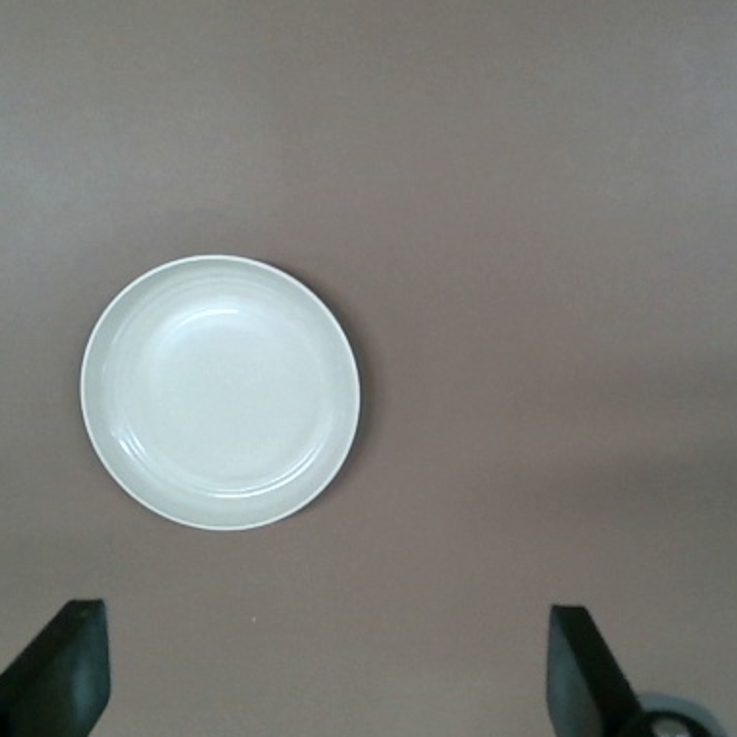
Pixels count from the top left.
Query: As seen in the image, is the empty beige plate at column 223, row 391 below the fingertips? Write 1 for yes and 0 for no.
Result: 0.
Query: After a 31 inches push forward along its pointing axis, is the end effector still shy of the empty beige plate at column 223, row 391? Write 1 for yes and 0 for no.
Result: 0
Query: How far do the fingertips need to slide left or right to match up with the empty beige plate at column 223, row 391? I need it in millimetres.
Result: About 103 millimetres to the left.
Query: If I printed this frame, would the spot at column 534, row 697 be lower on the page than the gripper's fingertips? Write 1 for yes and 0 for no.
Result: 1.
